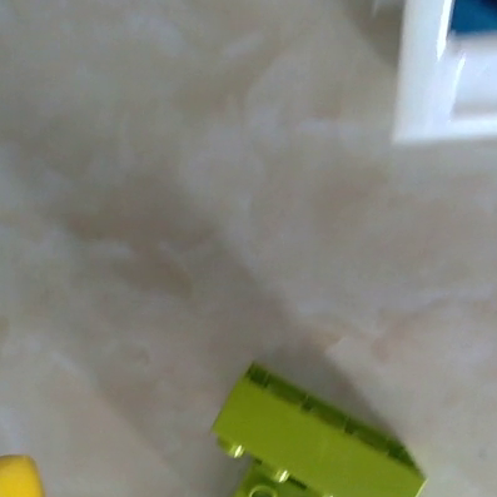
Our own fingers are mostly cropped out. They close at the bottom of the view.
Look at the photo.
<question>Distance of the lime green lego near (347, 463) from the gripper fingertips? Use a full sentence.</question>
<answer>From the fingertips, the distance to the lime green lego near (347, 463) comes to 5.7 centimeters.</answer>
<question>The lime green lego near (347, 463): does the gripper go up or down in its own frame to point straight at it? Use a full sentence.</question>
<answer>For pointing at the lime green lego near (347, 463), the required vertical shift in the gripper's own frame is down.</answer>
